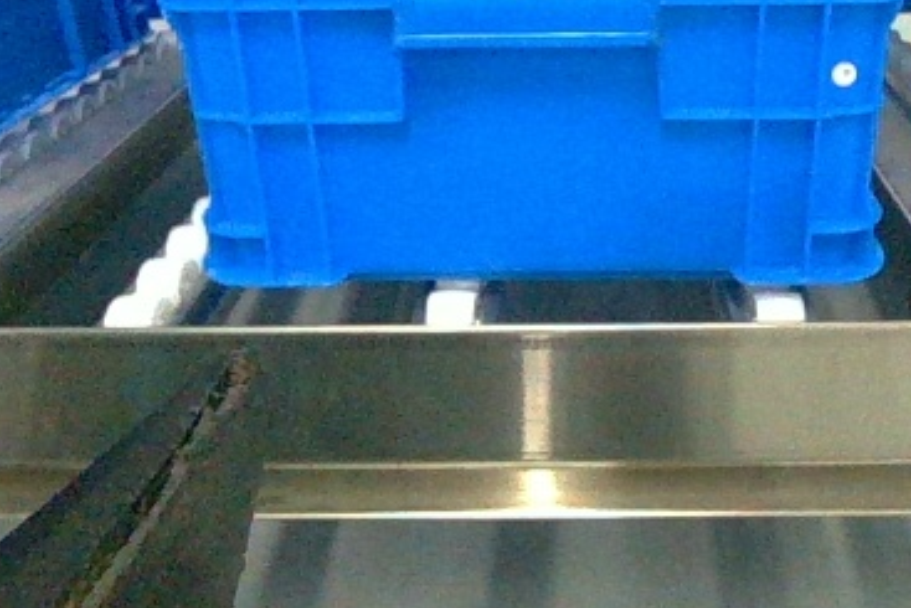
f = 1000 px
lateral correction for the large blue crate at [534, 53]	left
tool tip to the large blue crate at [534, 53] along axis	28.6 centimetres
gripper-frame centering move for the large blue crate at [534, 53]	left by 2.8 centimetres, down by 9.1 centimetres
